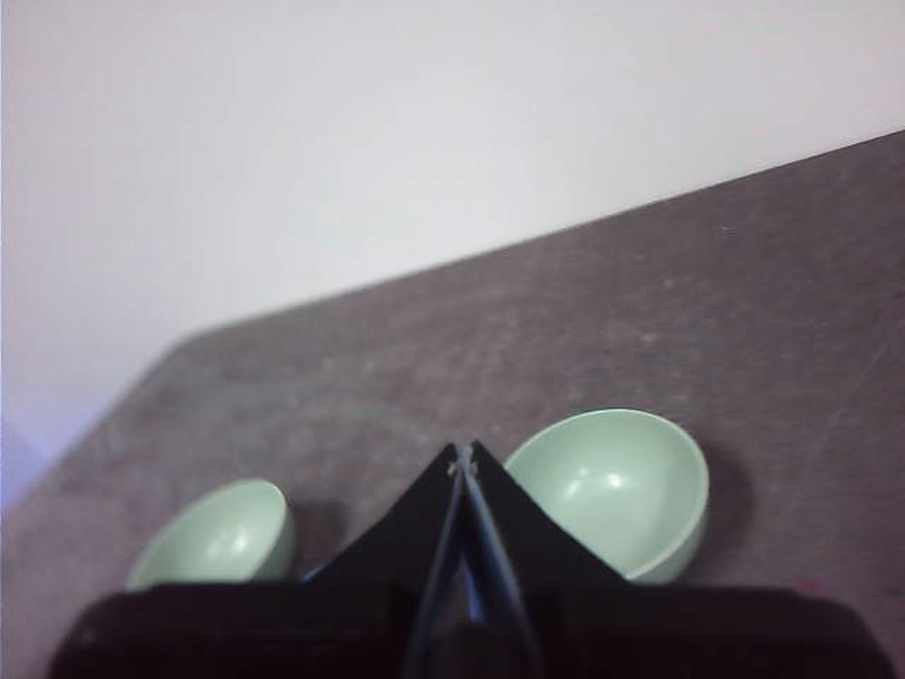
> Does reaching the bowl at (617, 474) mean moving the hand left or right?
Right.
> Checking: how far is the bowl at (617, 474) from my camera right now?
441 mm.
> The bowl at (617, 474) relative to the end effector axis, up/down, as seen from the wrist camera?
176 mm down.
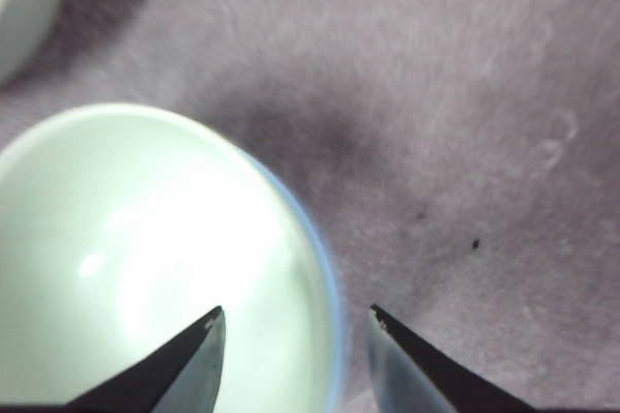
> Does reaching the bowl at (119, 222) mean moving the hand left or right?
Left.
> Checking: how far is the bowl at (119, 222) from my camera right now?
195 mm.
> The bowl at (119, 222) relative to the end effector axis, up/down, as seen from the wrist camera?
4 mm up.
